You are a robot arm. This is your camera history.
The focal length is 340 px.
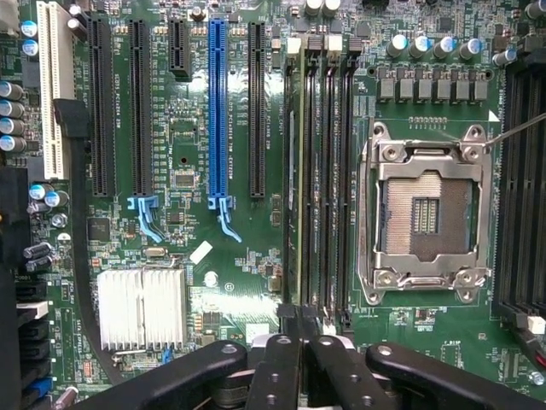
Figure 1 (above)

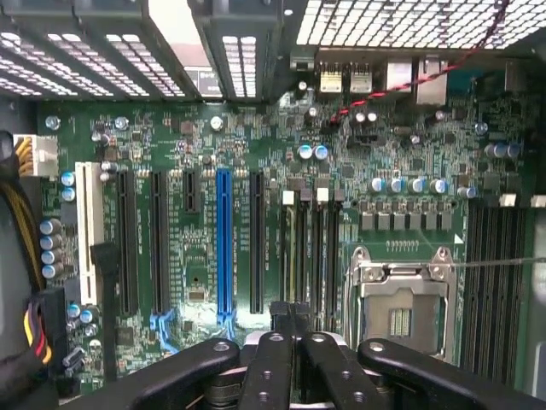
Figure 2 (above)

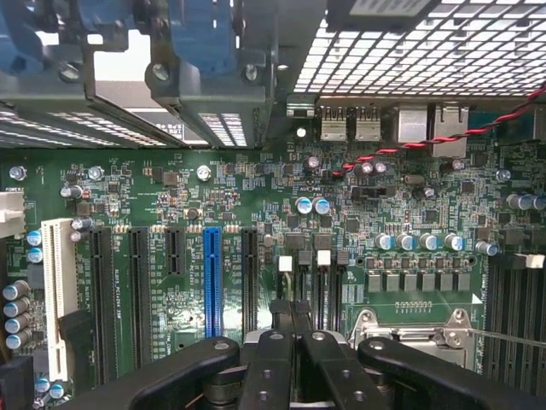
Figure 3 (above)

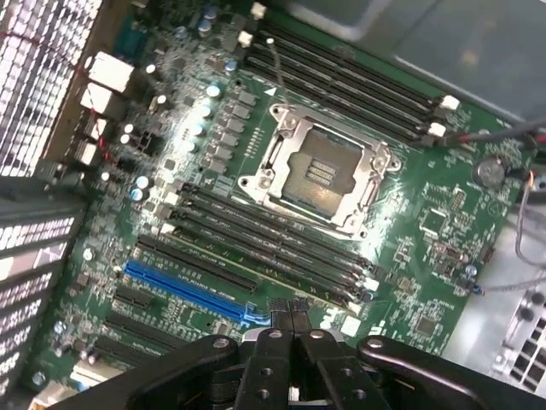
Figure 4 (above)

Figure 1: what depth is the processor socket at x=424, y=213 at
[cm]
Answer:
18.9
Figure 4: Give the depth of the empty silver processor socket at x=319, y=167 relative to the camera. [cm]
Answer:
24.3
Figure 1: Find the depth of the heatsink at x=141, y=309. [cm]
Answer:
18.0
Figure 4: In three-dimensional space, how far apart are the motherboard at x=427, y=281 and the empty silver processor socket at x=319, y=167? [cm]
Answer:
11.9
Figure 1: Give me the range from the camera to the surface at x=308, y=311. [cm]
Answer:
14.1
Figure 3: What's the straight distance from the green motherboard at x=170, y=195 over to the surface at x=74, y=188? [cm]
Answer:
5.0
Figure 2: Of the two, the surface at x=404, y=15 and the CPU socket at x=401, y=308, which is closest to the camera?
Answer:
surface at x=404, y=15
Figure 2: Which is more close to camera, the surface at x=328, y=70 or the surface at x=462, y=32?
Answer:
surface at x=462, y=32
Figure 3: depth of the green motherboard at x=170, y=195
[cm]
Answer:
18.7
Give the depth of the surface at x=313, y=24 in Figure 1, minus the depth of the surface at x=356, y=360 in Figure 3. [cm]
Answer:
9.0
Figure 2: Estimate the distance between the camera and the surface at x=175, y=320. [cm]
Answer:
22.0
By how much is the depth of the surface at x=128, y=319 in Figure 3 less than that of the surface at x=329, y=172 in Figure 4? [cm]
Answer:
5.2
